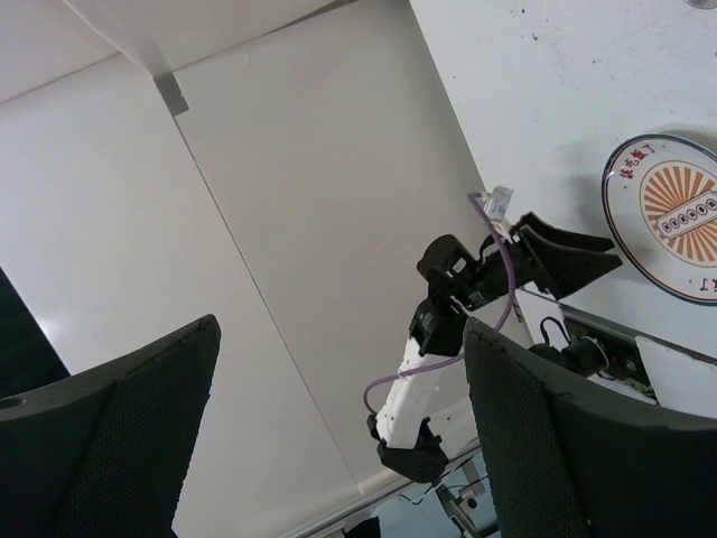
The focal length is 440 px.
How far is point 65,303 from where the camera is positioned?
3.021ft

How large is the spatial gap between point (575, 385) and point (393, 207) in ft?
3.082

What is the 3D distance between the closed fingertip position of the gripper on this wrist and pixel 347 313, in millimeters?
876

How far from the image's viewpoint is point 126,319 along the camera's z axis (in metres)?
0.941

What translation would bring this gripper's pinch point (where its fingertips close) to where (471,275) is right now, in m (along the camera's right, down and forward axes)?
(0.160, -0.017, 0.450)

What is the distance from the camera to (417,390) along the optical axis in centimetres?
66.8

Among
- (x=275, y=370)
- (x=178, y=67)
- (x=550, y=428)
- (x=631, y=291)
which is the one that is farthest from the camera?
(x=275, y=370)

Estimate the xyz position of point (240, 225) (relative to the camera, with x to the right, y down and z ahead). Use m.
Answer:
(-0.257, -0.108, 0.951)

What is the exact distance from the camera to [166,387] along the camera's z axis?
0.108m

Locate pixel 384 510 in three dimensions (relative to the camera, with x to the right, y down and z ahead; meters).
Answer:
(0.071, 0.639, 1.186)

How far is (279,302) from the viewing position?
984 millimetres

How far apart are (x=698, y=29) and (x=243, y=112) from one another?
0.778 meters

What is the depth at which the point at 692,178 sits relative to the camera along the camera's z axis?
0.445 meters

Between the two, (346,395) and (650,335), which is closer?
(650,335)

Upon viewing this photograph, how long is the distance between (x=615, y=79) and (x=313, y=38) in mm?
652

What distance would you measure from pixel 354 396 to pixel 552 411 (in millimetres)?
1002

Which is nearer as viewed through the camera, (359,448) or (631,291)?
(631,291)

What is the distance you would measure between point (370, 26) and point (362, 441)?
953 millimetres

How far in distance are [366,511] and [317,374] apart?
374mm

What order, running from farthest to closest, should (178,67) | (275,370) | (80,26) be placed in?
(275,370), (178,67), (80,26)

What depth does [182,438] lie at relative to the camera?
0.118 meters

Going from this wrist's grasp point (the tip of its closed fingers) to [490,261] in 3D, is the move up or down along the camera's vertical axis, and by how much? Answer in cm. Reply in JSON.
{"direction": "up", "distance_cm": 3.6}

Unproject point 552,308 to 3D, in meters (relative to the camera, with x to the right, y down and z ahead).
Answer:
(0.399, 0.068, 0.899)

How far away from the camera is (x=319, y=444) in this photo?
1.044 m

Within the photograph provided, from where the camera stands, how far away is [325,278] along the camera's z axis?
1003 mm

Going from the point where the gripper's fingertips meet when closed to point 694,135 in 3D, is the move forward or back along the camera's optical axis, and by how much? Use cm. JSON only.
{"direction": "forward", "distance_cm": 27.5}

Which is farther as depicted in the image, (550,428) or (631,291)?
(631,291)
